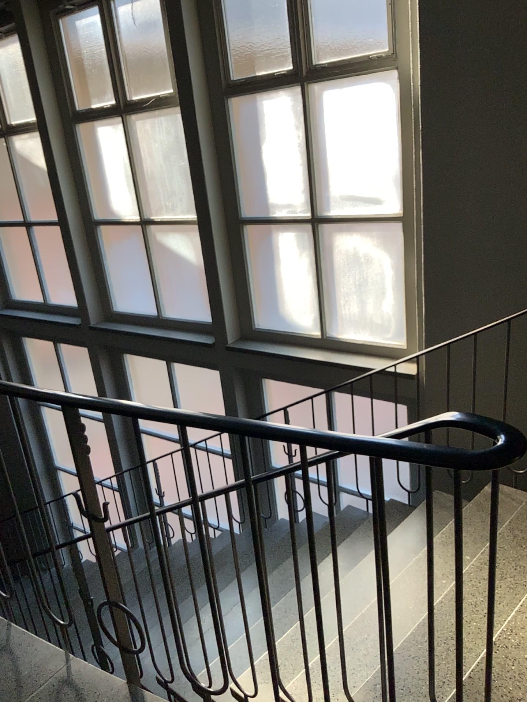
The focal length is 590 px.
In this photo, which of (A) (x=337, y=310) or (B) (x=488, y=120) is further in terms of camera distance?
(A) (x=337, y=310)

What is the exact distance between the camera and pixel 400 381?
3709 mm

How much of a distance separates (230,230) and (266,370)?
3.43ft

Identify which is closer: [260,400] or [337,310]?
[337,310]

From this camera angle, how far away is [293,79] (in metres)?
3.59

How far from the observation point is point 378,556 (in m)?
1.13

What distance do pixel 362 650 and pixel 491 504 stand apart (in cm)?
103

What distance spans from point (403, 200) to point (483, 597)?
218 cm

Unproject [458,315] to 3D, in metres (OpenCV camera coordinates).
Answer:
(1.06, -0.18, 3.24)

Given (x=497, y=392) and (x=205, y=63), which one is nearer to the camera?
(x=497, y=392)

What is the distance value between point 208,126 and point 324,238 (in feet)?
3.65

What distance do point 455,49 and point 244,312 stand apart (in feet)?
7.40

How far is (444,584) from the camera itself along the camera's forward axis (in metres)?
2.33

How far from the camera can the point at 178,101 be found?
4.08 m

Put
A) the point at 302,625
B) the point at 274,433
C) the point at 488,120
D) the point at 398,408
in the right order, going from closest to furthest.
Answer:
the point at 274,433
the point at 302,625
the point at 488,120
the point at 398,408

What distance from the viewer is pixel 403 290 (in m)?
3.64

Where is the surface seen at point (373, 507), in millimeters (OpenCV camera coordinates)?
(209, 305, 1134)

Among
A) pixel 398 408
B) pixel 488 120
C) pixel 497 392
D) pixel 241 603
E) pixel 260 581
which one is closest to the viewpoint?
pixel 260 581

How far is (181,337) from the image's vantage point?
4.78 meters

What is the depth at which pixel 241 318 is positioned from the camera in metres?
4.45

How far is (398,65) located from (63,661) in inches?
124

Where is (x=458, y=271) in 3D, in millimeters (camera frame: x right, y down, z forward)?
(1039, -416, 3164)

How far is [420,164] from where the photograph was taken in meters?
3.15
